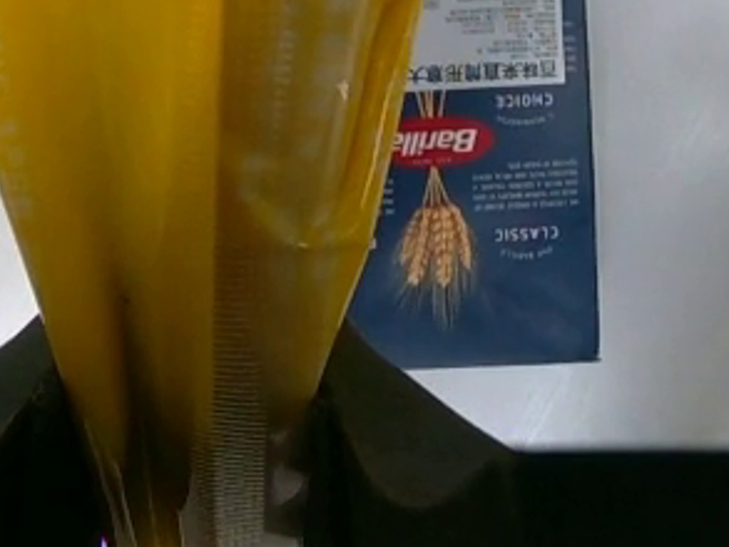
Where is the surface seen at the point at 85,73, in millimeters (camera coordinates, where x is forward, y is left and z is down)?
(72, 21, -15)

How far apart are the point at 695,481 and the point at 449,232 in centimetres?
39.3

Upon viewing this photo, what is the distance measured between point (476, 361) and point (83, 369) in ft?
1.170

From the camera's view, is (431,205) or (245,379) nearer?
(245,379)

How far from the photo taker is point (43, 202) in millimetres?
78

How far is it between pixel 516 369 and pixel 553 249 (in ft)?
0.318

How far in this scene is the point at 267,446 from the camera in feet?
0.322

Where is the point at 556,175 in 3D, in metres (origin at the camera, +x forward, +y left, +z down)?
(0.430, -0.081, -0.043)

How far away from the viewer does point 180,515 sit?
0.342ft

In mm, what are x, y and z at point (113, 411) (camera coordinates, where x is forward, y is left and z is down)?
(95, 24, 13)

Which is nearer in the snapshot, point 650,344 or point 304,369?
point 304,369

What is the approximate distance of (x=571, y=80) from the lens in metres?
0.424

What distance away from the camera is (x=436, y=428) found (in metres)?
0.086

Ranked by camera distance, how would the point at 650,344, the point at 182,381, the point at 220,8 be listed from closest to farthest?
1. the point at 220,8
2. the point at 182,381
3. the point at 650,344

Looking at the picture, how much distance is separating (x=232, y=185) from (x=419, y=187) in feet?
1.141

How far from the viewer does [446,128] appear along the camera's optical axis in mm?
421

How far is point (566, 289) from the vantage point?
0.439 m

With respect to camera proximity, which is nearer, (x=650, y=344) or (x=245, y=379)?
(x=245, y=379)

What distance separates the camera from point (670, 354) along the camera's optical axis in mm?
517

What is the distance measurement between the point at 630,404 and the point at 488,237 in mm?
143

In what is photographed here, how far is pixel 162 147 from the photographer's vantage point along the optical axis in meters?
0.075

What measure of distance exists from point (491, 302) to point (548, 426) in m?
0.111

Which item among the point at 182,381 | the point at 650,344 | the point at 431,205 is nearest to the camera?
the point at 182,381
